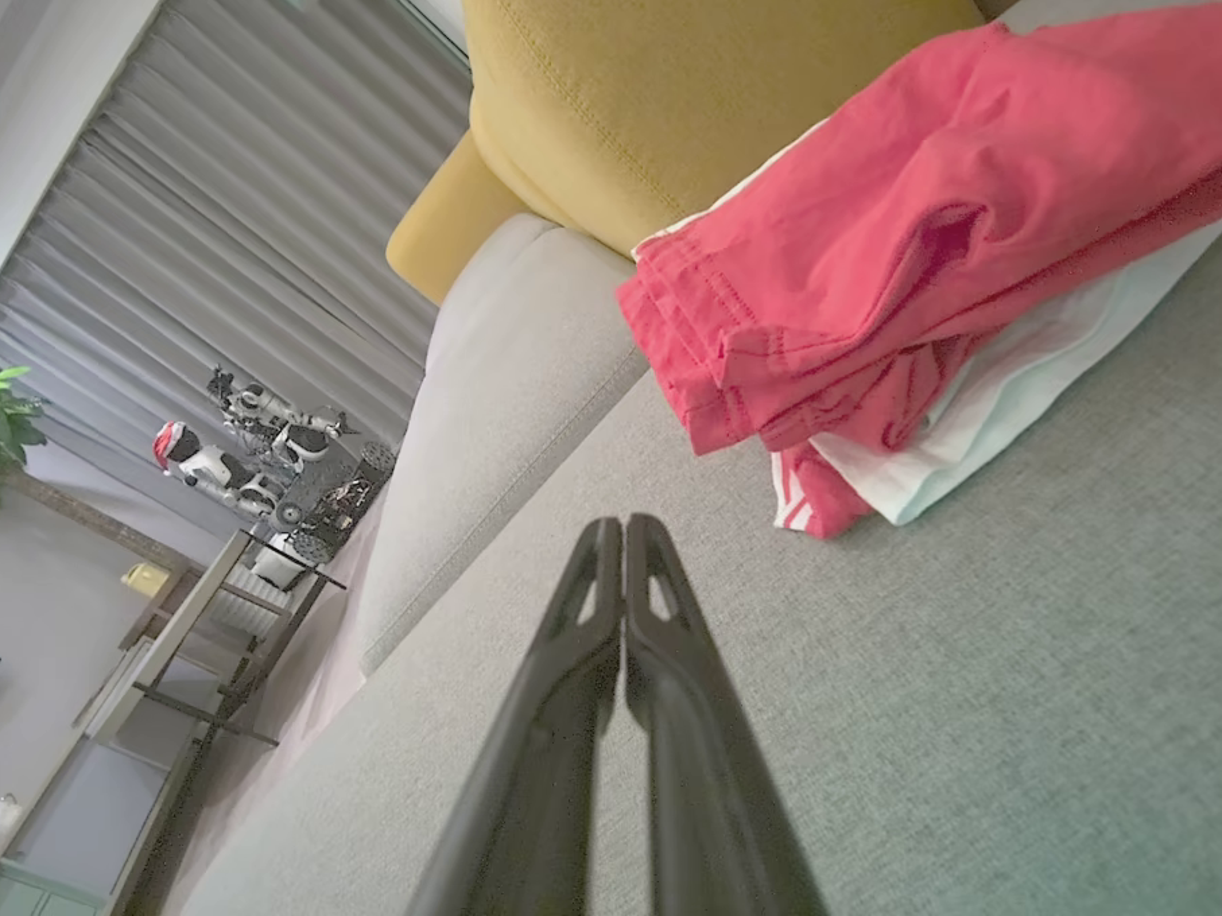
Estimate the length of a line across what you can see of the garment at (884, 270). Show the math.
True size ≈ 22.0 cm
Edges: (686, 433), (1214, 2)
Size in the image = √((1214 − 686)² + (433 − 2)²) = 682 px
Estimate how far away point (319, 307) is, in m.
3.585
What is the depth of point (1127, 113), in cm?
15.4
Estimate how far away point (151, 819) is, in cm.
218.0
